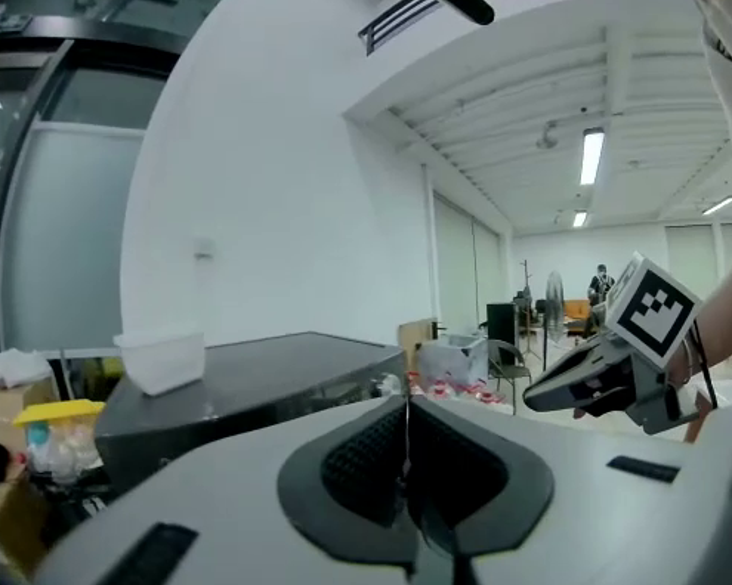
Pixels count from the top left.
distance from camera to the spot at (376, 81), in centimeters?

About 118.4 cm.

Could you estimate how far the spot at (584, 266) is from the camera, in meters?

Close to 3.434 m.

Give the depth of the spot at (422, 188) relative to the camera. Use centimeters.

205.7 cm from the camera.

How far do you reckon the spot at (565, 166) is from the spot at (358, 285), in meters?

About 3.363 m.

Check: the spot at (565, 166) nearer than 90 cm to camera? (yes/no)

No.

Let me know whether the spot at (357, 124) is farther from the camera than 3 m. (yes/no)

No.

